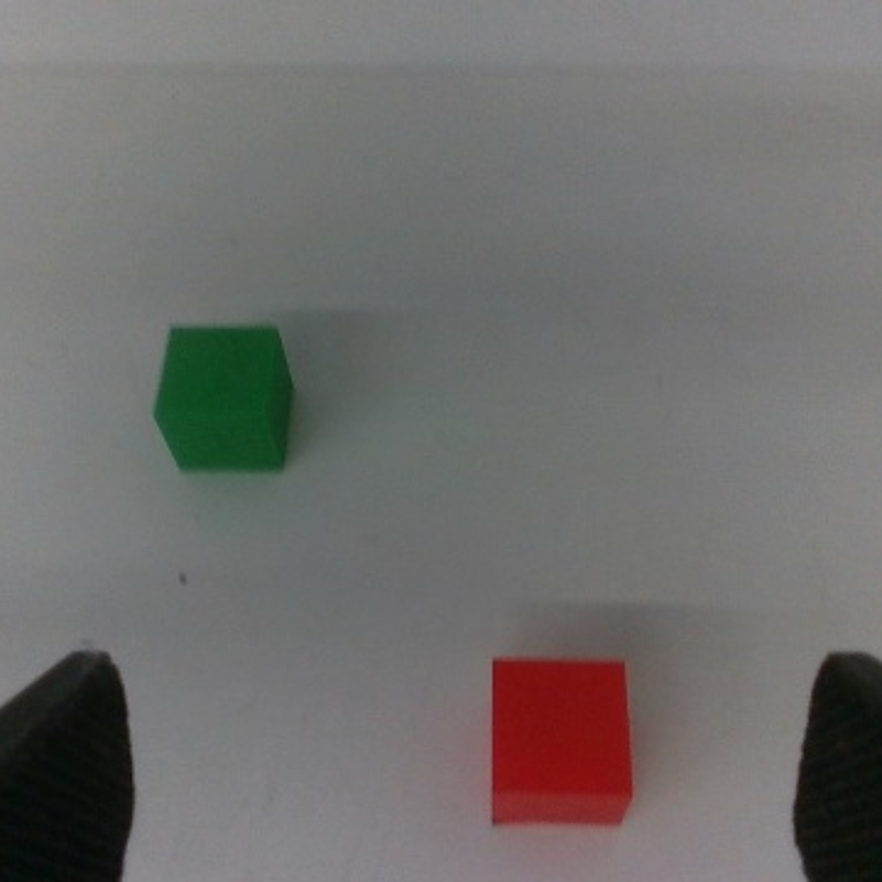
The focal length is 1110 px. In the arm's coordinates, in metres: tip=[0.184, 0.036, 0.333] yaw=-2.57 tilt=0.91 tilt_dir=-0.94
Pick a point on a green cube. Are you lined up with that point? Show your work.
Green cube: pixel (226, 390)
Going straight down, the gripper lands: below the picture
Error right in the picture ≈ -0.104 m
Error up in the picture ≈ 0.226 m
Picture right, in the arm's axes = (cos(yaw), sin(yaw)) = (cos(-2.57), sin(-2.57)) = (-0.841, -0.541)
Picture up, in the arm's axes = (-sin(yaw), cos(yaw)) = (0.541, -0.841)
Move = error right × picture right + error up × picture up = -0.104 × (-0.841, -0.541) + 0.226 × (0.541, -0.841) = (0.210, -0.134) m
Target = tip + move = (0.184, 0.036) + (0.210, -0.134) = (0.394, -0.098) m
Length of the move = √(0.210² + (-0.134)²) = 0.249 m
Lined up (within 0.02 m)? 0.249 ≥ 0.02, so no
